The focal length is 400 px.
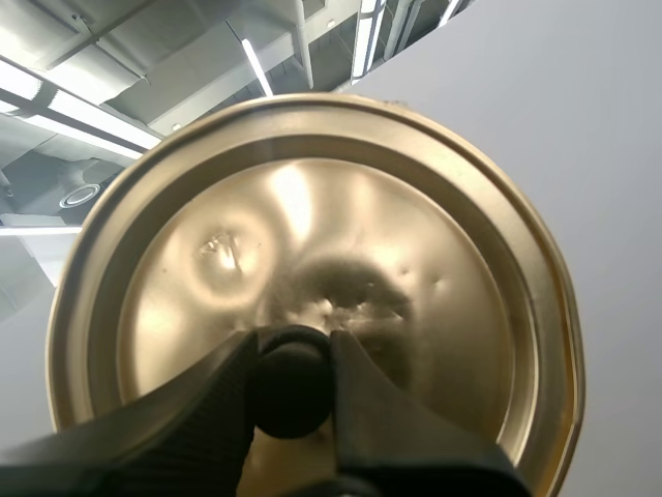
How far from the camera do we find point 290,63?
145.13 inches

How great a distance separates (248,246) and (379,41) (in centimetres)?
405.7

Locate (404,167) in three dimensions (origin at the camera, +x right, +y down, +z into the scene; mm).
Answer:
(23, -27, 138)

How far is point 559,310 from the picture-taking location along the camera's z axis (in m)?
0.130

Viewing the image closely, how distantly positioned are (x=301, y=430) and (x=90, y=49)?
2298mm

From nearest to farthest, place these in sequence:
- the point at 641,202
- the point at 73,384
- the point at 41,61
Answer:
the point at 73,384 < the point at 641,202 < the point at 41,61

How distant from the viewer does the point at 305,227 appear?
0.142 meters

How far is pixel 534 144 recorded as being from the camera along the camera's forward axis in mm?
412

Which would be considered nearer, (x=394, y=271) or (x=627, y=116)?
(x=394, y=271)

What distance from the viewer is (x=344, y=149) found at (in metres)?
0.139

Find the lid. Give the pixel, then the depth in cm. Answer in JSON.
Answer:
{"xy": [310, 228], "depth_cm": 14.1}

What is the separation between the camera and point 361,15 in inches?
110.06

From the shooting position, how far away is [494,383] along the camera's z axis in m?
0.137

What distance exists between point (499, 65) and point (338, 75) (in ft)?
13.172

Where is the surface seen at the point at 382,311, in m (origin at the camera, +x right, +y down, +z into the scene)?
(0.015, 0.023, 0.140)

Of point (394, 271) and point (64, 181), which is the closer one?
point (394, 271)

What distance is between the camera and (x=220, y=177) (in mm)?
143

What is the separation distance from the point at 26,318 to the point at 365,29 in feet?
10.208
